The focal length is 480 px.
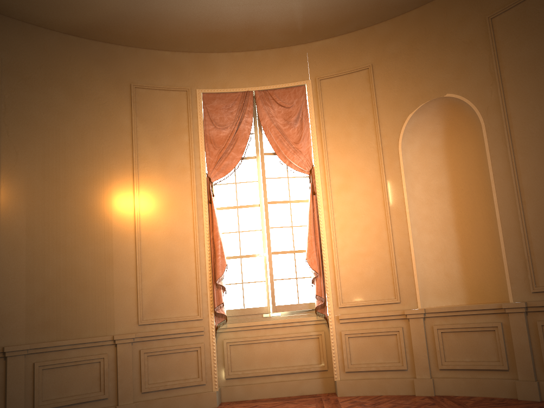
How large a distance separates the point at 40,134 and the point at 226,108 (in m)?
2.09

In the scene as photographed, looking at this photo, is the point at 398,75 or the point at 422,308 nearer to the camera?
the point at 422,308

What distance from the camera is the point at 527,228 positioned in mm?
4440

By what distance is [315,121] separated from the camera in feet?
19.4

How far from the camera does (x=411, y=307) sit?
16.7ft

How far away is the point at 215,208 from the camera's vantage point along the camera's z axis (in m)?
5.73

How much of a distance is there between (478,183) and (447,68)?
1300 mm

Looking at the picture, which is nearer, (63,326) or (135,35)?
(63,326)

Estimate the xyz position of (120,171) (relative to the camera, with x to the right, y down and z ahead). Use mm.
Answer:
(-1721, -363, 5565)

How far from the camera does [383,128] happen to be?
5566mm

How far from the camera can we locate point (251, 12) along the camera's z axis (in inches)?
214

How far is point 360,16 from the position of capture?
5.63 meters

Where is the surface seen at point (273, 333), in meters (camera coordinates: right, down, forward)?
(0.02, 1.55, 5.68)

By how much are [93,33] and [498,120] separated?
14.8 feet

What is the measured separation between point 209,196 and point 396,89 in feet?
8.25

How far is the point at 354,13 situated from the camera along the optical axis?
5.58 meters

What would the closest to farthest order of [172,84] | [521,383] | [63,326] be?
[521,383], [63,326], [172,84]

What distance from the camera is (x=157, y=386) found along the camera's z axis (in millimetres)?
5172

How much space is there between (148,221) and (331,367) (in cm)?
272

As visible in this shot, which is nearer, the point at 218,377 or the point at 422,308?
the point at 422,308

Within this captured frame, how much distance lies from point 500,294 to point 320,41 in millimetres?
3668

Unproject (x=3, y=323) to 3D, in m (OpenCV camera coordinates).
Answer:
(-2.52, 1.13, 4.59)

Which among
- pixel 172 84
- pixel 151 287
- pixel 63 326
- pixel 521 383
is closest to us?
pixel 521 383
